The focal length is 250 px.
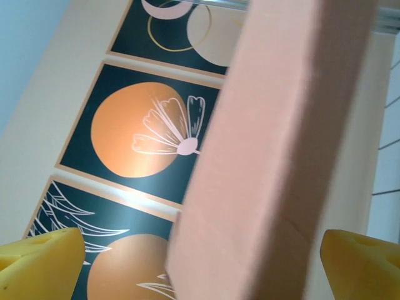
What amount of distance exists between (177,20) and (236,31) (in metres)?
0.180

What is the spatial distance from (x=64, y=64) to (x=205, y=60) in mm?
428

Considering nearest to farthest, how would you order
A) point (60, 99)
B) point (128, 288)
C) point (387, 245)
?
point (387, 245) < point (128, 288) < point (60, 99)

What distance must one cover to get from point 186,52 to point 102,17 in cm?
31.5

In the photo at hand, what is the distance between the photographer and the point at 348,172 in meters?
0.547

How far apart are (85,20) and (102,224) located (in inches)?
24.88

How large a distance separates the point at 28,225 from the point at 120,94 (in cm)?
41.1

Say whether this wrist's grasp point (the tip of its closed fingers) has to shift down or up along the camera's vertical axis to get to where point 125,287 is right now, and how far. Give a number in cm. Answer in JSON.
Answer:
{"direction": "down", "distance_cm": 26.8}

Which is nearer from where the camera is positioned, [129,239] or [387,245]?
[387,245]

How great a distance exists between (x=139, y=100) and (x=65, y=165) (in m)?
0.259

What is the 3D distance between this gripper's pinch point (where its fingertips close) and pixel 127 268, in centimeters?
54.2

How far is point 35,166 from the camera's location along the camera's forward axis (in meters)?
0.657

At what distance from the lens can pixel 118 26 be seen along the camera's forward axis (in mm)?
749

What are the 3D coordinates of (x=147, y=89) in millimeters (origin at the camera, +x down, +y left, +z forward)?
(-168, 139, 674)

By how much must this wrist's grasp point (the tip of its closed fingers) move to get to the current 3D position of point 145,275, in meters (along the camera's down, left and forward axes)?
(0.242, 0.121, 0.453)

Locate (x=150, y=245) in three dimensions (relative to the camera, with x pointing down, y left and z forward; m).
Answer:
(0.216, 0.111, 0.564)

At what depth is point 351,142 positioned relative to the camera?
0.562 meters

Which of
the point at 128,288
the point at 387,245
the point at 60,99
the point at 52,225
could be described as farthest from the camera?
the point at 60,99

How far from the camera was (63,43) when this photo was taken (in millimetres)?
761

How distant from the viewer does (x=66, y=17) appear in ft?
2.593

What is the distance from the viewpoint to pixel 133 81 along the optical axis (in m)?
0.687

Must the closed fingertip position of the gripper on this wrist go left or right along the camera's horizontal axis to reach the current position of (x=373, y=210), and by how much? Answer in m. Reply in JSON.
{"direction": "right", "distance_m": 0.339}

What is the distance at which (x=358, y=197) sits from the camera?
1.728ft

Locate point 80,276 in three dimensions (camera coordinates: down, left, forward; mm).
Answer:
(289, 273, 565)

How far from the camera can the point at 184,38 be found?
27.71 inches

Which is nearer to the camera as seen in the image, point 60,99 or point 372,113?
point 372,113

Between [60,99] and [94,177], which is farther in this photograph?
[60,99]
